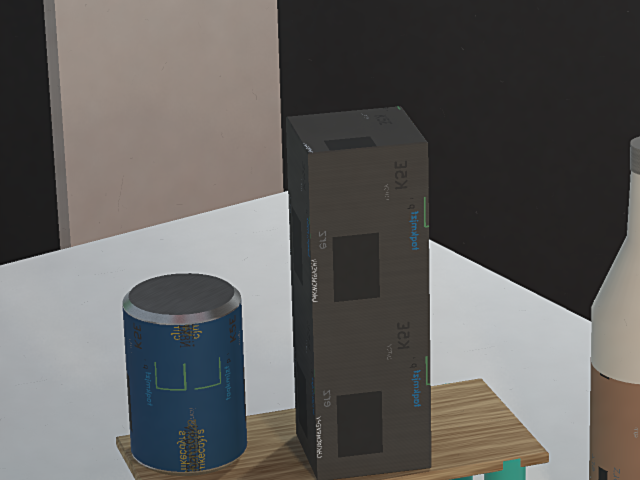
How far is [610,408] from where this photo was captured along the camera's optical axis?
5.517 feet

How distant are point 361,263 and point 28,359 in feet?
1.95

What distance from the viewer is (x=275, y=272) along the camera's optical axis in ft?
7.36

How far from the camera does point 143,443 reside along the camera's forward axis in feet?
5.32

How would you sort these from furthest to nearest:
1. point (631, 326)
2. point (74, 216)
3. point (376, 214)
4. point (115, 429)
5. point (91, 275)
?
point (74, 216) > point (91, 275) > point (115, 429) > point (631, 326) > point (376, 214)

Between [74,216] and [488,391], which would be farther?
[74,216]

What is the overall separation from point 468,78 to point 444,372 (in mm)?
1957

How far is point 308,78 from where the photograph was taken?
4081 millimetres

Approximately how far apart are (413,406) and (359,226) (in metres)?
0.13

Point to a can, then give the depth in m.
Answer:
[185,373], 1.591 m

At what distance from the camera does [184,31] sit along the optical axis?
3853mm

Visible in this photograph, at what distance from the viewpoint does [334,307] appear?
5.146 feet

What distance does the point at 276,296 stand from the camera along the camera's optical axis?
2195 millimetres

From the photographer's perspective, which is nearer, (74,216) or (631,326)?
(631,326)

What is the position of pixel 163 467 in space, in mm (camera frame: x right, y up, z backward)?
(-98, -142, -1619)

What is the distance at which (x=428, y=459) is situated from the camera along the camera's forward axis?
1620 mm

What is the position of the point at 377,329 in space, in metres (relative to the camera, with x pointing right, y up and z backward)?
(0.035, -0.055, -1.580)

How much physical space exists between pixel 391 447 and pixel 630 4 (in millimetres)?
2291
